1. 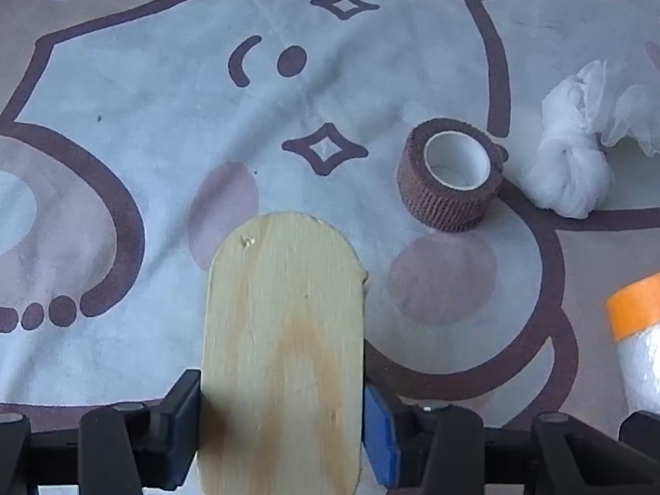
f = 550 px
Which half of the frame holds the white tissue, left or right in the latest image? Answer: Right.
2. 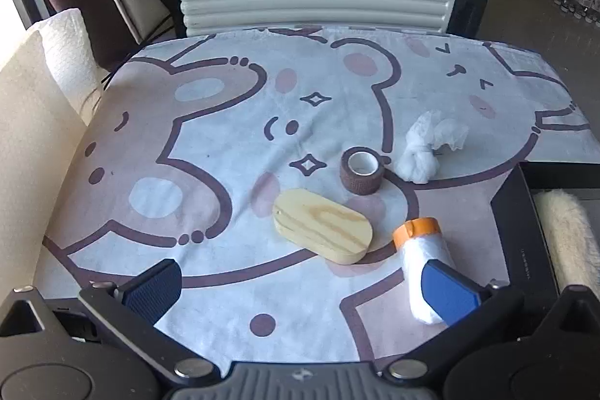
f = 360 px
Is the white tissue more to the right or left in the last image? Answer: Right.
